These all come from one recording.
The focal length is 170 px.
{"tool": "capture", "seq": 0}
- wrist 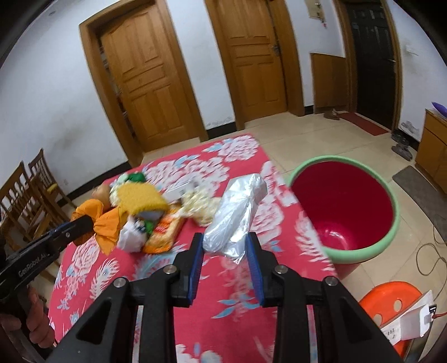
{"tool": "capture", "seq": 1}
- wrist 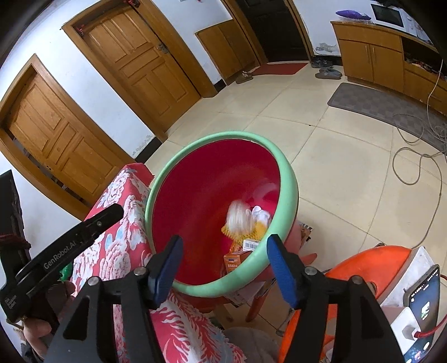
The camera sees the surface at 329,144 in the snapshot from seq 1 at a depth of 78.1 cm.
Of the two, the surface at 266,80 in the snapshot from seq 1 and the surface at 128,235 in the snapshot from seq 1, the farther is the surface at 266,80 in the snapshot from seq 1.
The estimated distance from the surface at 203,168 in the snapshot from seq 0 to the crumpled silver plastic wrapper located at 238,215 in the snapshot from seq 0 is 29.5 cm.
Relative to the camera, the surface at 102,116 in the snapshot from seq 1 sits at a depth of 126.2 cm.
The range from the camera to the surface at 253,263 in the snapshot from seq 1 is 14.0 cm.
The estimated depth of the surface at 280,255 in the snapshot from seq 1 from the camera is 9.1 cm.
